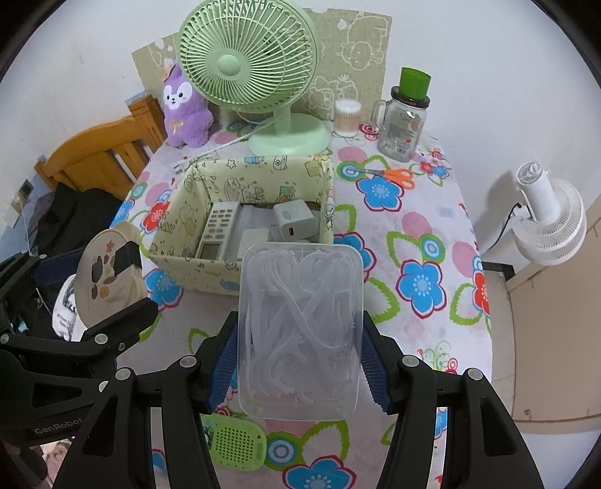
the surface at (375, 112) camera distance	0.370m
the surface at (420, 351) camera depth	0.245m
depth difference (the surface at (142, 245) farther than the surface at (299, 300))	0.232m
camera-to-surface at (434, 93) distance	0.360m
